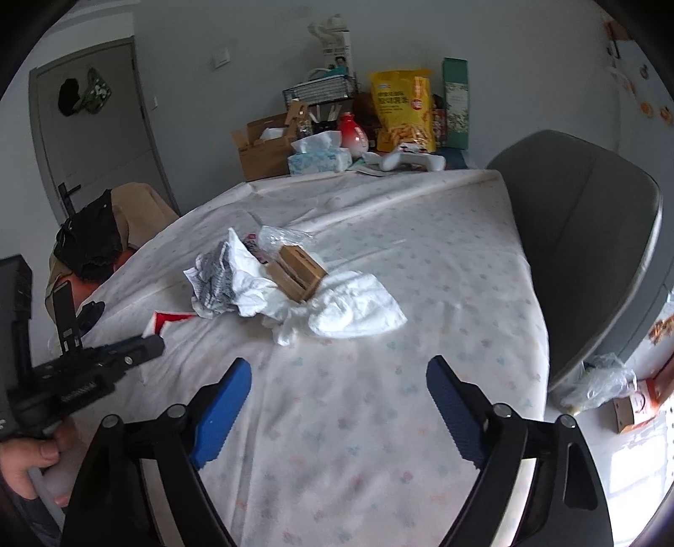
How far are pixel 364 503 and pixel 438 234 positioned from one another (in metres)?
0.305

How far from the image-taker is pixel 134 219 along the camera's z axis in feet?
1.864

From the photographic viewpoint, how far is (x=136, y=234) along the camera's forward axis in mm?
574

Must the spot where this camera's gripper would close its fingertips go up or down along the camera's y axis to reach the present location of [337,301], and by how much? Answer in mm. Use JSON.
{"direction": "up", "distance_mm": 27}

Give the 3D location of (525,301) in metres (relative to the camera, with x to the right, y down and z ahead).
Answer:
(0.186, 0.012, 0.207)

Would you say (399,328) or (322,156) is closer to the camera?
(399,328)

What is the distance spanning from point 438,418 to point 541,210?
510 millimetres

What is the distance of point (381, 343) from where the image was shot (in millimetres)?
202

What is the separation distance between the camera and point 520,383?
14.8 centimetres

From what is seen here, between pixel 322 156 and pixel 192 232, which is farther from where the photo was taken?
pixel 322 156

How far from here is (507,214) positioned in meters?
0.350

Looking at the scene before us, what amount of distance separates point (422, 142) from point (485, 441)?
84.0 centimetres

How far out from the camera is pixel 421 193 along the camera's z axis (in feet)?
1.340

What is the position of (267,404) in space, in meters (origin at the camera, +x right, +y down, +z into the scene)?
(-0.051, 0.085, 0.173)

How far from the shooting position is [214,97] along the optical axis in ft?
3.237

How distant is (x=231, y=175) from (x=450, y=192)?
1.290 meters

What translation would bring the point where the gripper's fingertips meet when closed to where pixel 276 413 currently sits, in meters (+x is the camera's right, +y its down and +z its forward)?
(-0.044, 0.052, 0.037)

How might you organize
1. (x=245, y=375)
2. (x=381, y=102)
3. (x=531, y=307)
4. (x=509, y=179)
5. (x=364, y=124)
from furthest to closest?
(x=364, y=124)
(x=381, y=102)
(x=509, y=179)
(x=531, y=307)
(x=245, y=375)

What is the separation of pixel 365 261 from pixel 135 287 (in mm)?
375

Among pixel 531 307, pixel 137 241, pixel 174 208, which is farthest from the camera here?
pixel 174 208

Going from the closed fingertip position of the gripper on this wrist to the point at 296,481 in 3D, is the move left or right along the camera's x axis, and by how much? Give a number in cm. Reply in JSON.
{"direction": "left", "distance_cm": 2.6}

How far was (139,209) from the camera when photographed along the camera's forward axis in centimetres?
57.1

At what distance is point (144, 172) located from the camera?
1315 mm

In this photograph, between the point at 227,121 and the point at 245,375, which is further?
the point at 227,121

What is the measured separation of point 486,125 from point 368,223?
80.6 centimetres

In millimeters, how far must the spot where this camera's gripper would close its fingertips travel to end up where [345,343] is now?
79

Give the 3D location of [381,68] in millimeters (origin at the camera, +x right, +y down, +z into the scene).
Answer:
(168, -842, 712)
